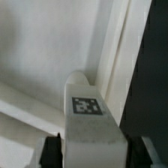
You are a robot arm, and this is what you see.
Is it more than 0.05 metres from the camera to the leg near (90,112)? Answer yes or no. Yes
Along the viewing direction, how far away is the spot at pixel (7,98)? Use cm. 12.0
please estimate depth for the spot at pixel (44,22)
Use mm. 133
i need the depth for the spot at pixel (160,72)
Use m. 0.173
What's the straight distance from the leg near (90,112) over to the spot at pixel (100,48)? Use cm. 8.0
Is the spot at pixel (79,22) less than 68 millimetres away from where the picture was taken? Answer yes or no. No
